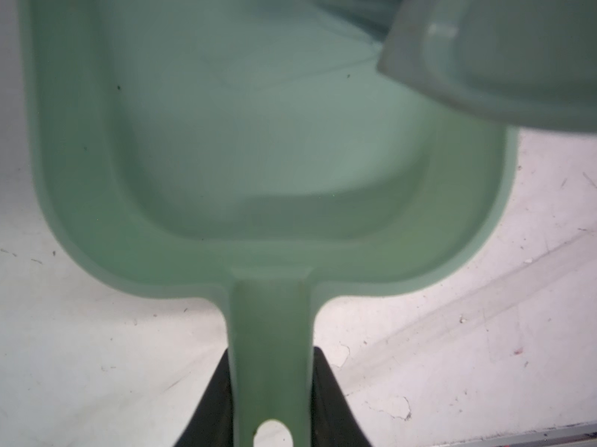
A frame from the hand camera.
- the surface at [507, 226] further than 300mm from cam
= no
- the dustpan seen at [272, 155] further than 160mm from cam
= no
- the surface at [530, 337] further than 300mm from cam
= no
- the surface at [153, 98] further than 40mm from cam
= yes
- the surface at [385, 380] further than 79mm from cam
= yes
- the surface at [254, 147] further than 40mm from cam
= yes
